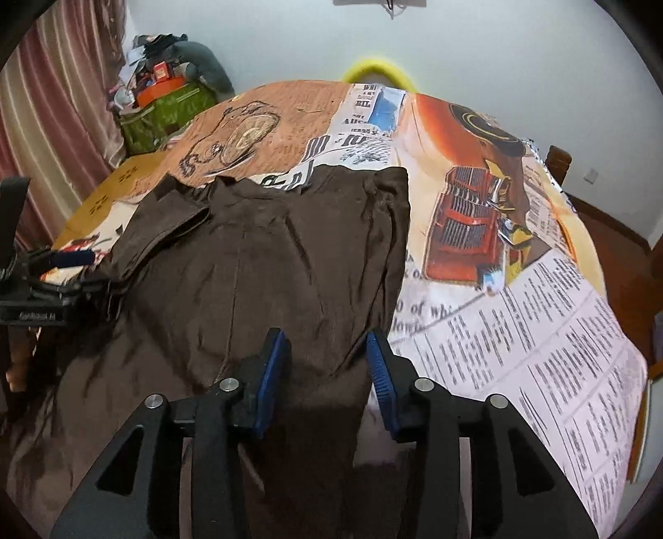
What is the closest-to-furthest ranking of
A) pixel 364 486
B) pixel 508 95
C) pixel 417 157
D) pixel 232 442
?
pixel 232 442, pixel 364 486, pixel 417 157, pixel 508 95

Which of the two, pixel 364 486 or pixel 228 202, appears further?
pixel 228 202

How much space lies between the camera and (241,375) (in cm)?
8.1

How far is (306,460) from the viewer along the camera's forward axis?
0.088 metres

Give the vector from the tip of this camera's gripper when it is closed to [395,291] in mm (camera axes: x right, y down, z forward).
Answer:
(35, -28, 0)

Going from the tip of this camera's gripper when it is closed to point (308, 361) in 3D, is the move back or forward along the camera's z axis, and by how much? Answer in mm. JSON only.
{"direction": "back", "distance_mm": 23}

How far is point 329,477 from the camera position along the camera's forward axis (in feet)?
0.269

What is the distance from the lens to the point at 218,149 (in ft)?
1.408

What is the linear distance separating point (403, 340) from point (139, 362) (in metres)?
0.155

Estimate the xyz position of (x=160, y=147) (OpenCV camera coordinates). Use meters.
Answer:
(-0.592, -0.459, 0.703)

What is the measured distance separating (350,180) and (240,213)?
0.088m

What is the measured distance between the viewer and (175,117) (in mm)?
1028

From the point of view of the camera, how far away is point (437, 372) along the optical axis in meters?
0.109

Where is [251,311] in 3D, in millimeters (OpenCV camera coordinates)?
(-38, 19, 127)

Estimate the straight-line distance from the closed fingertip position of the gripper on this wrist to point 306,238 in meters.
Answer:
0.061

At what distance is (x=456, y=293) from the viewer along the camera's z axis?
5.02 inches

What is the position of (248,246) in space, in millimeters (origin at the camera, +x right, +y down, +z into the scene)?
(-48, -17, 154)

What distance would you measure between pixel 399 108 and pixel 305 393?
0.469m

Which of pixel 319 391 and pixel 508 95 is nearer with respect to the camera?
pixel 319 391

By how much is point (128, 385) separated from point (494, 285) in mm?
225

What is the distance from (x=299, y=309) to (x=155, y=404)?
7.9 cm

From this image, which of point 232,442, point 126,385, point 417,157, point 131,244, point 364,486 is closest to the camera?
point 232,442

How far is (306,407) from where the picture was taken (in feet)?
0.322

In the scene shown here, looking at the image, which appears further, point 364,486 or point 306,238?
point 306,238

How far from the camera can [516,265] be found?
0.420 feet

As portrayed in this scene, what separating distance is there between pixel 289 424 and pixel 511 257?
158 millimetres

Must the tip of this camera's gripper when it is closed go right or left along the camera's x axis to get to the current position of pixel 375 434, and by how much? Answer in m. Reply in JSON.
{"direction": "right", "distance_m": 0.020}
